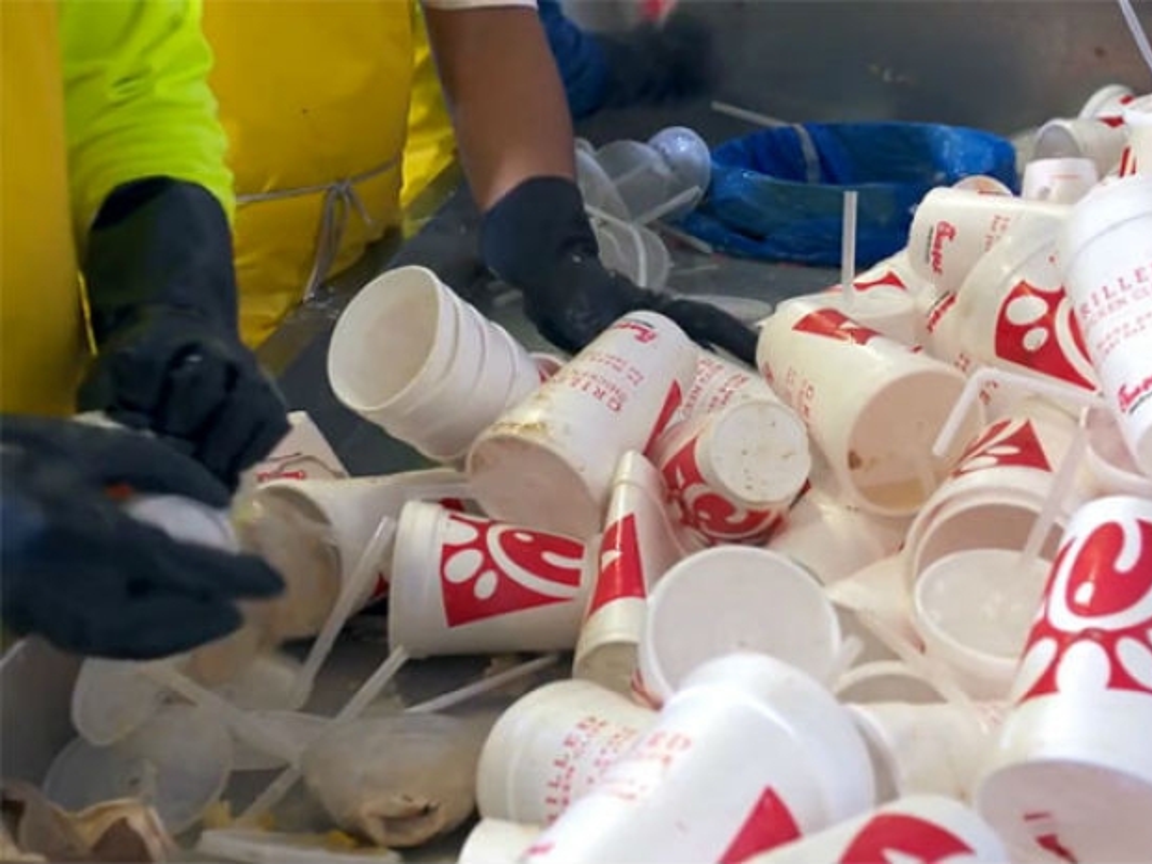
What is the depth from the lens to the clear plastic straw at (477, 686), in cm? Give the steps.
Edges: (411, 713), (560, 655)
Actual size across the view ≈ 10.8 cm
Size in the image = sqrt((560 - 411)^2 + (713 - 655)^2) = 160 px
Focal length ≈ 1780 px
Distance from the camera = focal length * actual size / size in the image = 1780 * 10.8 / 160 = 120.2 cm
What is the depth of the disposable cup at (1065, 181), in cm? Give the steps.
Edges: (1021, 180), (1099, 180)
Actual size across the view ≈ 7.2 cm
Size in the image = 1099 - 1021 = 78 px
Distance from the camera = focal length * actual size / size in the image = 1780 * 7.2 / 78 = 164.3 cm
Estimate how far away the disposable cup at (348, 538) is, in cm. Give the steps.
Edges: (253, 496), (469, 496)
Actual size across the view ≈ 15.1 cm
Size in the image = 469 - 253 = 216 px
Distance from the camera = focal length * actual size / size in the image = 1780 * 15.1 / 216 = 124.4 cm
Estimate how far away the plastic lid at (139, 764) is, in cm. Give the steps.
Edges: (47, 771), (231, 771)
Actual size across the view ≈ 11.3 cm
Size in the image = 231 - 47 = 184 px
Distance from the camera = focal length * actual size / size in the image = 1780 * 11.3 / 184 = 109.3 cm
